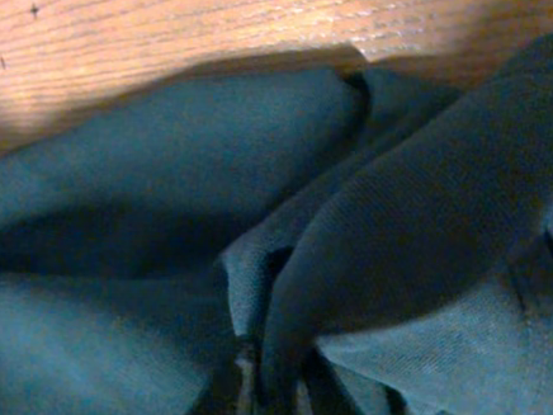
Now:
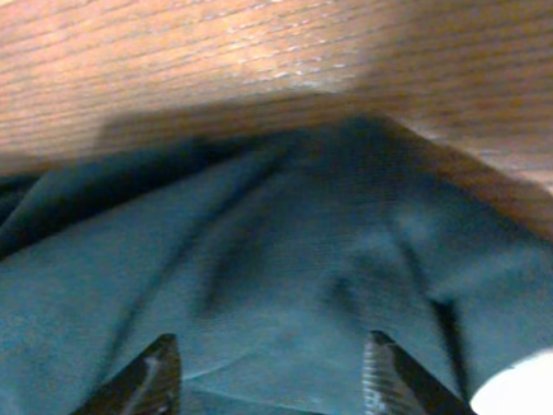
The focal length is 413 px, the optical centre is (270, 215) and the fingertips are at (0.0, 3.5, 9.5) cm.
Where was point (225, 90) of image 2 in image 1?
[311, 51]
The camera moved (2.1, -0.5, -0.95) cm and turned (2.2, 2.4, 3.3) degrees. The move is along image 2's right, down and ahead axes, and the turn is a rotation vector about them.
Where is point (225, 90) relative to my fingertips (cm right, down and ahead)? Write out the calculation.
Match in image 1: (311, 51)
Lens distortion: small
Corrected for the turn = (311, 51) rotated by (-2.2, -2.4, -3.3) degrees = (284, 68)
Parallax in x = 284 − 225 = 59 px
Pixels from centre = 284 − 270 = 14 px
Depth = (focal length × move right − pixels from centre × move ahead) ÷ parallax = (413 × 2.1 − 14 × (-0.95)) ÷ 59 = (867.3 − (-13.3)) ÷ 59 = 880.6 ÷ 59 = 14.9 cm
Right of the camera = (x − centre x) × depth ÷ focal length = (225 − 270) × 14.9 ÷ 413 = -1.6 cm
Down from the camera = (y − centre y) × depth ÷ focal length = (90 − 215) × 14.9 ÷ 413 = -4.5 cm
Offset = (right, down, depth) − fingertips = (-1.6, -4.5, 14.9) − (0.0, 3.5, 9.5) = (-1.6, -8.0, 5.4) cm
Would the fingertips close on that exact spot? no
